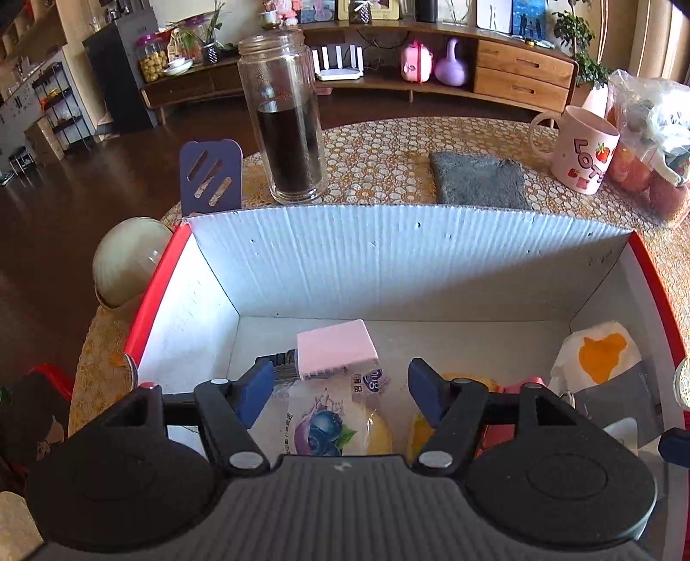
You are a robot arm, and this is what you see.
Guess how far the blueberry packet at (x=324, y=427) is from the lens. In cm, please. The depth is 15.3 cm.
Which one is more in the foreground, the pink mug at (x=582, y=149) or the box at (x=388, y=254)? The box, by the look of it.
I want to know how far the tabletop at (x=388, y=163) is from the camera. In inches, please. Maybe 14.3 in.
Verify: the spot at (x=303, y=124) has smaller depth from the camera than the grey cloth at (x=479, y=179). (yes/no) Yes
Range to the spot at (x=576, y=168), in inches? Depth: 11.7 in.
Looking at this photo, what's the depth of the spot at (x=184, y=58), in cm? 143.8 cm, roughly.
